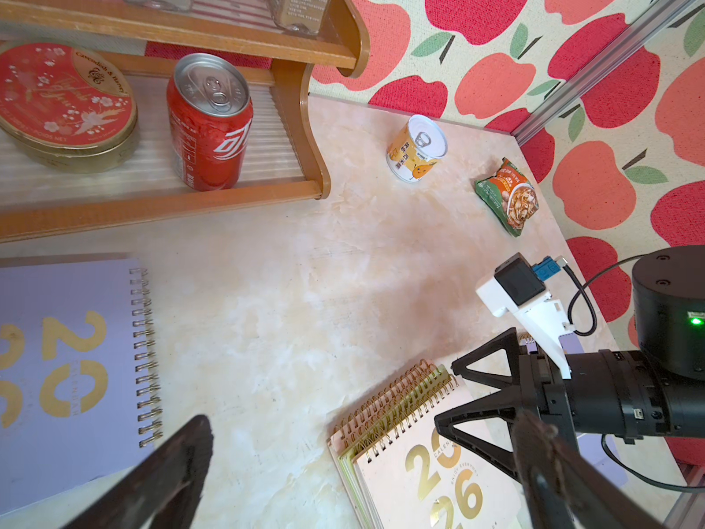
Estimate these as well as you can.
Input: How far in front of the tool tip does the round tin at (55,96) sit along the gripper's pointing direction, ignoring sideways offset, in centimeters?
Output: 21.3 centimeters
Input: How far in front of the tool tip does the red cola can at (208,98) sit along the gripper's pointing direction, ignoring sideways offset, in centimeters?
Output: 19.2 centimeters
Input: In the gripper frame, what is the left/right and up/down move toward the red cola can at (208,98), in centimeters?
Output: left 11.4 centimeters; up 8.9 centimeters
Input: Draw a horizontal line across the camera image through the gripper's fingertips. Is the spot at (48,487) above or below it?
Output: below
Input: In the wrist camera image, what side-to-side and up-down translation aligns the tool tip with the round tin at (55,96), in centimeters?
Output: left 24.9 centimeters; up 9.0 centimeters
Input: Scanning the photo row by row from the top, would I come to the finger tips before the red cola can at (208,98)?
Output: no
